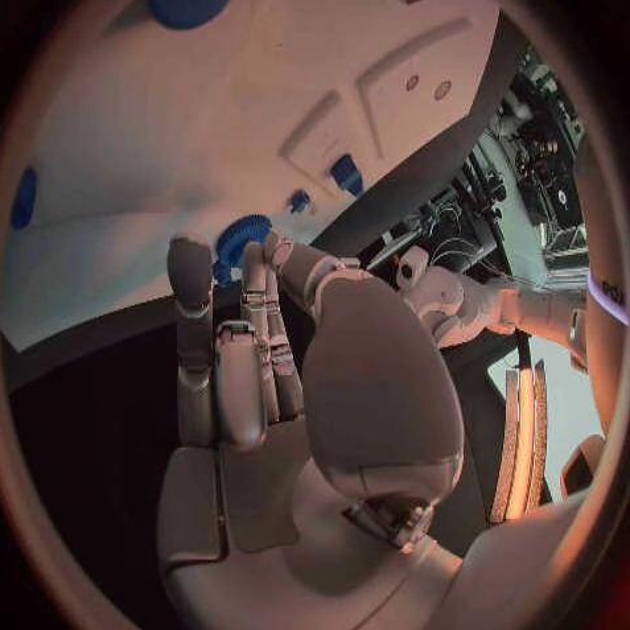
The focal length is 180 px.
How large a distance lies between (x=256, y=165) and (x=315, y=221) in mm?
138

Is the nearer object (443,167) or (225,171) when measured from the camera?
(225,171)

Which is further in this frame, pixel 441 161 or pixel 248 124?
pixel 441 161

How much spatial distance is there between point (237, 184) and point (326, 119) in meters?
0.07

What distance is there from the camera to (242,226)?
0.466 ft

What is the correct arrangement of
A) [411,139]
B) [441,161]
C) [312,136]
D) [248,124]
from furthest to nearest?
[441,161]
[411,139]
[312,136]
[248,124]

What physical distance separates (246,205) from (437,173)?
0.45 metres

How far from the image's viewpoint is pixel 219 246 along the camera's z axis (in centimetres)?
14.6

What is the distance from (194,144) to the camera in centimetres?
6.4

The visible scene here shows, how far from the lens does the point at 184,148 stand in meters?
0.06

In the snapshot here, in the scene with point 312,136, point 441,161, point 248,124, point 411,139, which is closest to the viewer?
point 248,124

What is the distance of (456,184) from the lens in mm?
450

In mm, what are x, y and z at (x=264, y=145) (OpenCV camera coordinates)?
(-32, -89, 93)

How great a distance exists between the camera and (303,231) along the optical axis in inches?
9.49

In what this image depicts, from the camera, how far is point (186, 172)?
0.07 meters

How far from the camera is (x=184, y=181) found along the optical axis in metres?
0.08

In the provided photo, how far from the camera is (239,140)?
0.08m

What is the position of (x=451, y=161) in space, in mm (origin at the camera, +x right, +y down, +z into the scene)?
(321, -286, 284)

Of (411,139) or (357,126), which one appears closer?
(357,126)

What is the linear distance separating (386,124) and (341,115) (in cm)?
5.8

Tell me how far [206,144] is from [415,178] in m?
0.37

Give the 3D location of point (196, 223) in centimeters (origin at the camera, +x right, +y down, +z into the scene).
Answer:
(-9.1, -5.6, 11.1)
